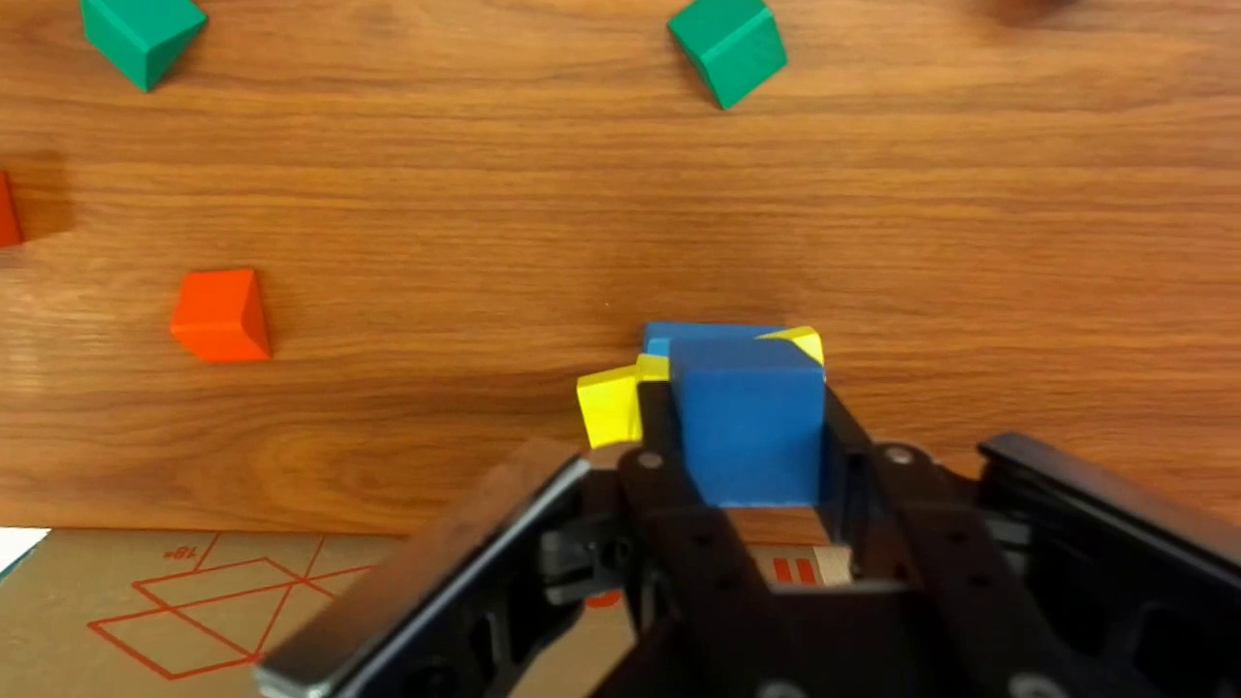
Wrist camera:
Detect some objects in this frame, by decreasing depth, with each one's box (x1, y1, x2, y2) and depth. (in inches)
1. brown cardboard box: [0, 530, 845, 698], 12.2 in
2. orange cube: [171, 270, 271, 363], 11.3 in
3. yellow cube: [577, 365, 641, 448], 10.6 in
4. yellow cube: [759, 326, 825, 365], 10.3 in
5. green cube: [668, 0, 787, 109], 10.0 in

